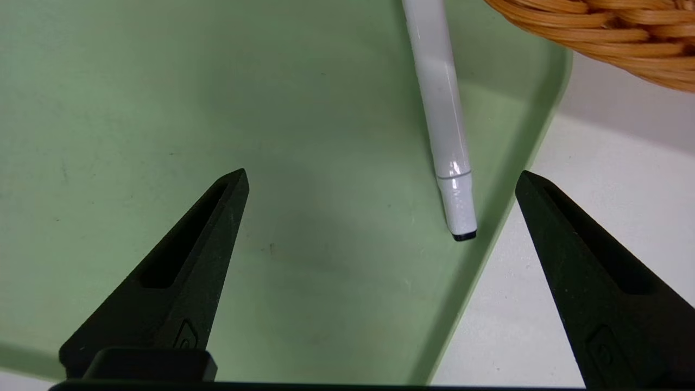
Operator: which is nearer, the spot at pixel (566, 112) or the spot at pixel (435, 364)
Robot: The spot at pixel (566, 112).
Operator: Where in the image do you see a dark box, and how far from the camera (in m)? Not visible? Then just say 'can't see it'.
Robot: can't see it
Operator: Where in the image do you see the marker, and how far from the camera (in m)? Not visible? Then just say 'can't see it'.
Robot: (442, 119), 0.151 m
